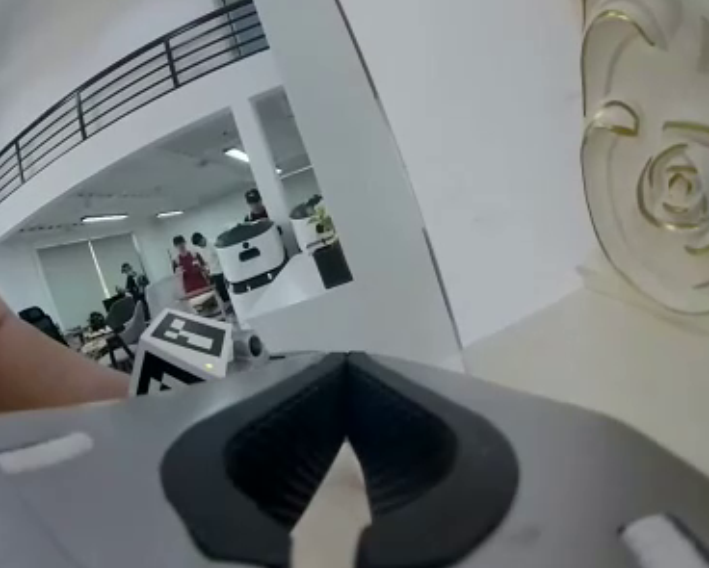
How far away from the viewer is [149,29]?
7.380ft

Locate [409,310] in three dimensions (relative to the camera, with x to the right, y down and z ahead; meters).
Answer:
(0.167, 0.085, 0.904)

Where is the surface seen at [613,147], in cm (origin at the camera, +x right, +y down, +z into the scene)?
(15.7, -7.2, 12.7)

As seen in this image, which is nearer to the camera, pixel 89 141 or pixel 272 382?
pixel 272 382

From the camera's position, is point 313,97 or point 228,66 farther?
point 228,66

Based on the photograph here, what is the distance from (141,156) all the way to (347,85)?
3.391 m

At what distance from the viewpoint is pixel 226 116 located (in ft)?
8.588

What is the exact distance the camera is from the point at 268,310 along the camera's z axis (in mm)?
877

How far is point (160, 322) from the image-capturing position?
7.59 inches

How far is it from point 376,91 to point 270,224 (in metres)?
1.736

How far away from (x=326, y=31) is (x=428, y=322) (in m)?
0.944

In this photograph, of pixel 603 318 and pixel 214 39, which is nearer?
pixel 603 318

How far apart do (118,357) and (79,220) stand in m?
3.993

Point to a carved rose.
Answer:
(688,187)

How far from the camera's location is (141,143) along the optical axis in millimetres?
2531

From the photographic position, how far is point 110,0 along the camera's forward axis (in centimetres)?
200.9

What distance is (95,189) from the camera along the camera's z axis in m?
3.157

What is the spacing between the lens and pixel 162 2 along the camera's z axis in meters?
2.149
